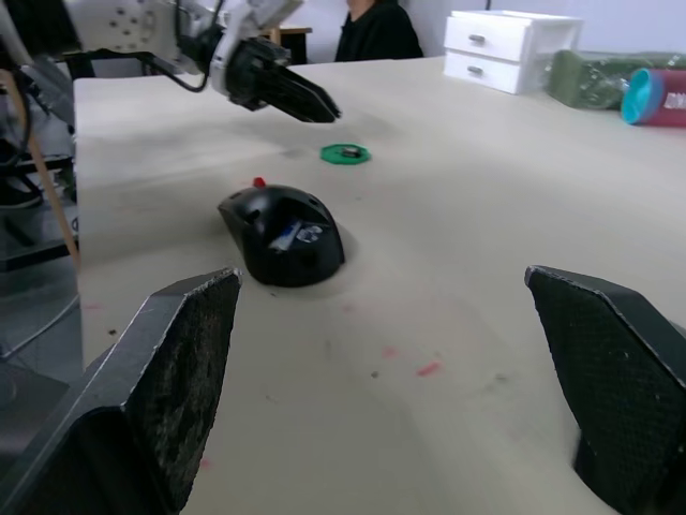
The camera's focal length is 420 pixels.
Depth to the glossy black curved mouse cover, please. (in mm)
245 millimetres
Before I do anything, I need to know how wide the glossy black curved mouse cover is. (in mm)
59 millimetres
